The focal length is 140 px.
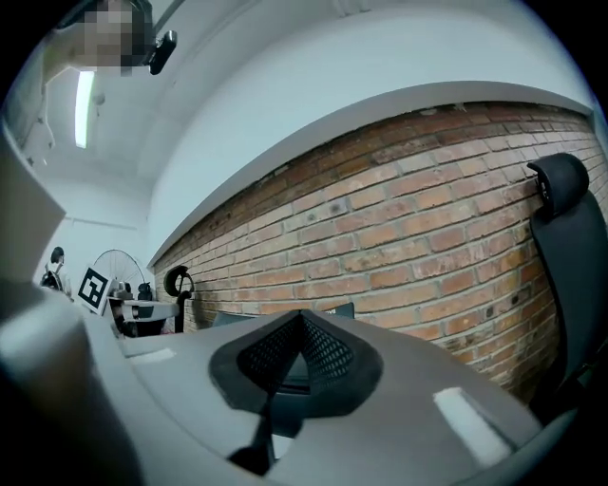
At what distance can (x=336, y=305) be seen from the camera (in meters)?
0.404

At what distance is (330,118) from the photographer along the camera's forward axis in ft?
1.095

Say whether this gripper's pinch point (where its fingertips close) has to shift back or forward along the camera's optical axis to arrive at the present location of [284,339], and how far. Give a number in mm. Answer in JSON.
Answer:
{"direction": "back", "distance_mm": 21}

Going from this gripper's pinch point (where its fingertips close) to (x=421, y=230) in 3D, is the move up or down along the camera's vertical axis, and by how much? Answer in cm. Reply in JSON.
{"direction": "up", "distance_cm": 8.1}

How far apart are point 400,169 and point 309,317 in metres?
0.466

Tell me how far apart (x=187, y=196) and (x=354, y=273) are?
0.935 meters

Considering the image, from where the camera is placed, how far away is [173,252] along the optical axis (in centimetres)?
116.9

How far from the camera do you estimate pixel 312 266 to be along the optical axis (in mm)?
456

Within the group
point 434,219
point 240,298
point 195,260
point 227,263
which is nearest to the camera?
point 434,219

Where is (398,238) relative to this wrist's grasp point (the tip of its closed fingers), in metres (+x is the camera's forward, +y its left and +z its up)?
(0.238, -0.265, 0.059)

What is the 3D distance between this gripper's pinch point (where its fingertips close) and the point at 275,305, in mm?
457

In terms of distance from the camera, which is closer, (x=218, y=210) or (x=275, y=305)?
(x=275, y=305)

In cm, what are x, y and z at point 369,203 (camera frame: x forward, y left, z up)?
(39.0, -19.3, 10.9)

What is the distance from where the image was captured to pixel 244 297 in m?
0.593

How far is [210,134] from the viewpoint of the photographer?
2.025 ft

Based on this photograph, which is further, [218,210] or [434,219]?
[218,210]

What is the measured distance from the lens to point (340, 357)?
0.205 feet

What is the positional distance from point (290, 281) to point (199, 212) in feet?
2.084

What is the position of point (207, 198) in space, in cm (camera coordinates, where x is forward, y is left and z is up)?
(59.0, 45.1, 19.9)

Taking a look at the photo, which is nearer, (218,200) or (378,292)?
(378,292)

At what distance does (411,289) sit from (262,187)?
65.7 cm

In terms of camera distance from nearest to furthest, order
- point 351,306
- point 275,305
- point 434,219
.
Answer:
point 351,306 → point 434,219 → point 275,305

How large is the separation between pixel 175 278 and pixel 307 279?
0.722 metres

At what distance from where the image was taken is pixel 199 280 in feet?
2.698

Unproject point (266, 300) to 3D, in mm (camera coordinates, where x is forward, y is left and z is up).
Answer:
(531, 144, -236)

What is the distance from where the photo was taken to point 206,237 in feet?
2.643

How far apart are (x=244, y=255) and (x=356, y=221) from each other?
48.6cm
